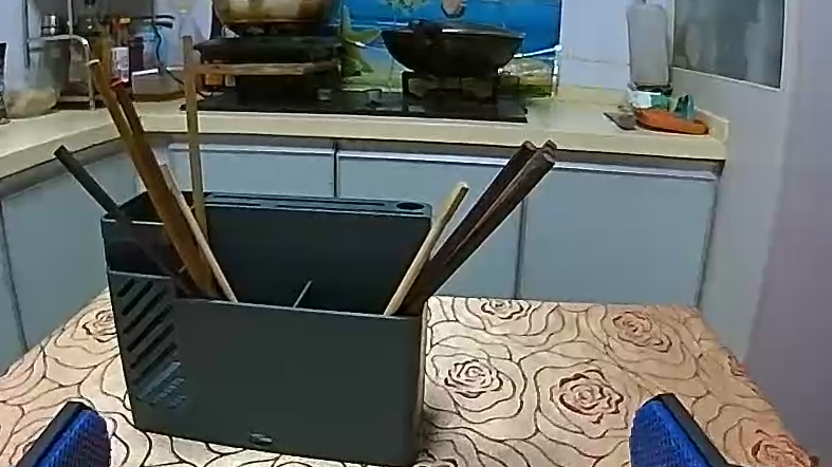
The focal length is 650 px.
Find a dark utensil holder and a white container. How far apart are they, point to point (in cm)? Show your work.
Dark utensil holder: at (325, 375), depth ≈ 40.2 cm
White container: at (648, 18), depth ≈ 148.9 cm
Gap in the image plane ≈ 96.7 cm
Depth gap = 148.9 - 40.2 = 108.7 cm
Distance = √(gap in the image plane² + depth gap²) = √(96.7² + 108.7²) = 145.5 cm
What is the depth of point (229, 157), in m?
1.309
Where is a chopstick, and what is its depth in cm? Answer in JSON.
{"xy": [72, 166], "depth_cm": 35.4}
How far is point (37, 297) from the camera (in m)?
1.035
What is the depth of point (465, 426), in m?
0.463
